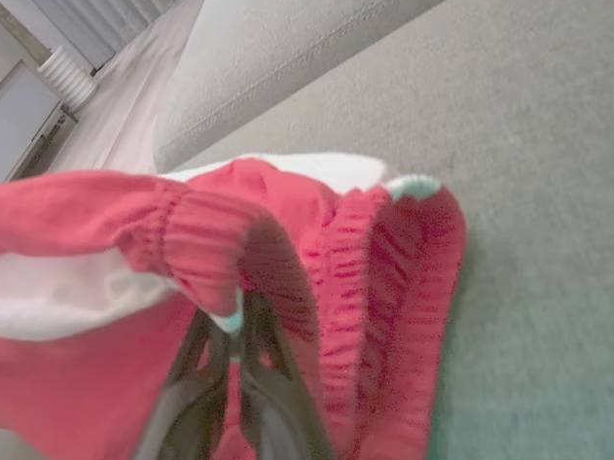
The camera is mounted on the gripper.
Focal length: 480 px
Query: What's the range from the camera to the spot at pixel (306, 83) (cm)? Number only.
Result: 53.6
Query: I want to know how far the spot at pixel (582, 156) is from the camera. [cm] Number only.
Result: 17.3
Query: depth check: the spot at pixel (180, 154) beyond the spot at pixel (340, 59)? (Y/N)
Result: Y.
